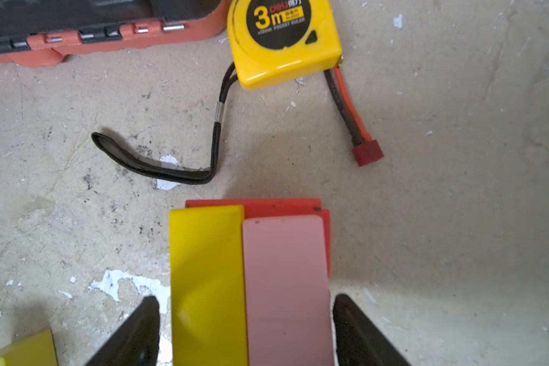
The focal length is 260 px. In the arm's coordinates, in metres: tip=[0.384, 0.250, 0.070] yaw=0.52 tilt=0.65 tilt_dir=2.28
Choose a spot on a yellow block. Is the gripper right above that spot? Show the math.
Yellow block: pixel (208, 285)
Where the gripper would land: (242, 311)
Error right in the picture ≈ -0.011 m
Error up in the picture ≈ 0.009 m
Picture right, in the arm's axes = (cos(yaw), sin(yaw)) = (cos(0.52), sin(0.52)) = (0.868, 0.497)
Picture up, in the arm's axes = (-sin(yaw), cos(yaw)) = (-0.497, 0.868)
Move = error right × picture right + error up × picture up = -0.011 × (0.868, 0.497) + 0.009 × (-0.497, 0.868) = (-0.014, 0.002) m
New position = tip + move = (0.384, 0.250) + (-0.014, 0.002) = (0.370, 0.252) m
Length of the move = √((-0.014)² + 0.002²) = 0.014 m
Lined up (within 0.02 m)? 0.014 < 0.02, so yes
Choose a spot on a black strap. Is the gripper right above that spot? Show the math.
Black strap: pixel (157, 170)
Where the gripper would land: (242, 311)
Error right in the picture ≈ -0.060 m
Error up in the picture ≈ 0.058 m
Picture right, in the arm's axes = (cos(yaw), sin(yaw)) = (cos(0.52), sin(0.52)) = (0.868, 0.497)
Picture up, in the arm's axes = (-sin(yaw), cos(yaw)) = (-0.497, 0.868)
Move = error right × picture right + error up × picture up = -0.060 × (0.868, 0.497) + 0.058 × (-0.497, 0.868) = (-0.081, 0.021) m
New position = tip + move = (0.384, 0.250) + (-0.081, 0.021) = (0.303, 0.271) m
Length of the move = √((-0.081)² + 0.021²) = 0.084 m
Lined up (within 0.02 m)? 0.084 ≥ 0.02, so no
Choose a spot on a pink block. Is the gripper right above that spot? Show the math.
Pink block: pixel (288, 294)
Where the gripper would land: (242, 311)
Error right in the picture ≈ 0.017 m
Error up in the picture ≈ 0.008 m
Picture right, in the arm's axes = (cos(yaw), sin(yaw)) = (cos(0.52), sin(0.52)) = (0.868, 0.497)
Picture up, in the arm's axes = (-sin(yaw), cos(yaw)) = (-0.497, 0.868)
Move = error right × picture right + error up × picture up = 0.017 × (0.868, 0.497) + 0.008 × (-0.497, 0.868) = (0.011, 0.015) m
New position = tip + move = (0.384, 0.250) + (0.011, 0.015) = (0.395, 0.265) m
Length of the move = √(0.011² + 0.015²) = 0.019 m
Lined up (within 0.02 m)? 0.019 < 0.02, so yes
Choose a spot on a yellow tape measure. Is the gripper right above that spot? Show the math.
Yellow tape measure: pixel (282, 27)
Where the gripper would land: (242, 311)
Error right in the picture ≈ 0.020 m
Error up in the picture ≈ 0.125 m
Picture right, in the arm's axes = (cos(yaw), sin(yaw)) = (cos(0.52), sin(0.52)) = (0.868, 0.497)
Picture up, in the arm's axes = (-sin(yaw), cos(yaw)) = (-0.497, 0.868)
Move = error right × picture right + error up × picture up = 0.020 × (0.868, 0.497) + 0.125 × (-0.497, 0.868) = (-0.045, 0.118) m
New position = tip + move = (0.384, 0.250) + (-0.045, 0.118) = (0.339, 0.368) m
Length of the move = √((-0.045)² + 0.118²) = 0.126 m
Lined up (within 0.02 m)? 0.126 ≥ 0.02, so no
